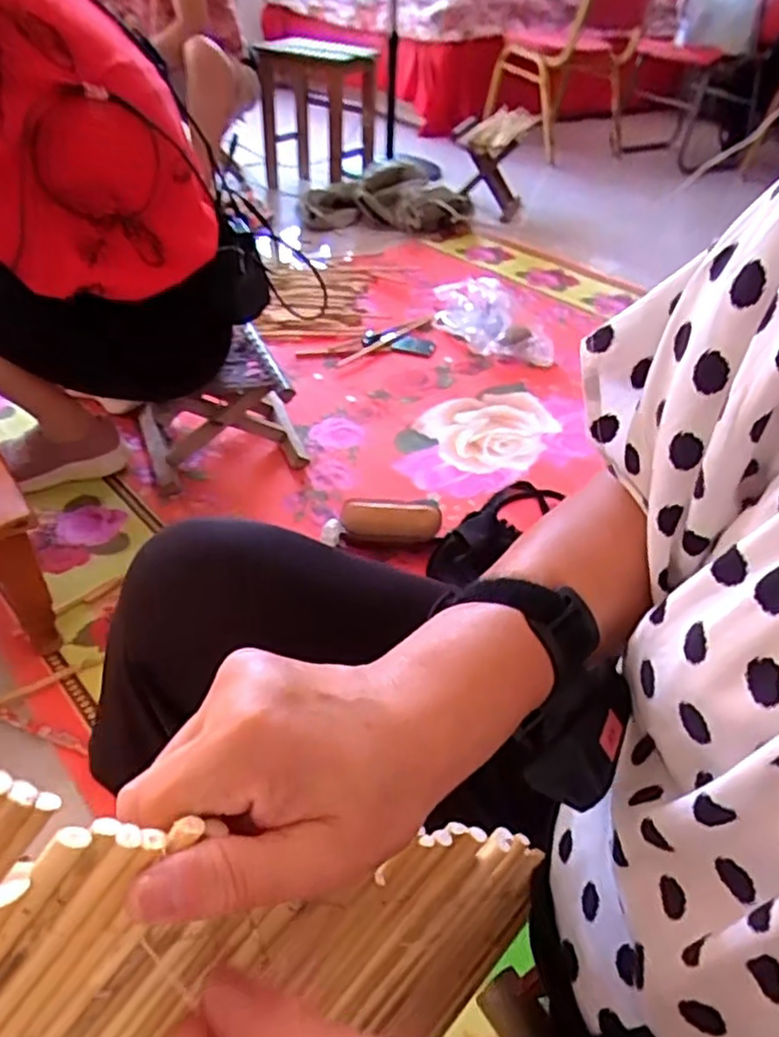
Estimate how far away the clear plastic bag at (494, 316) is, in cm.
160.7
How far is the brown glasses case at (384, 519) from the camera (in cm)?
105.9
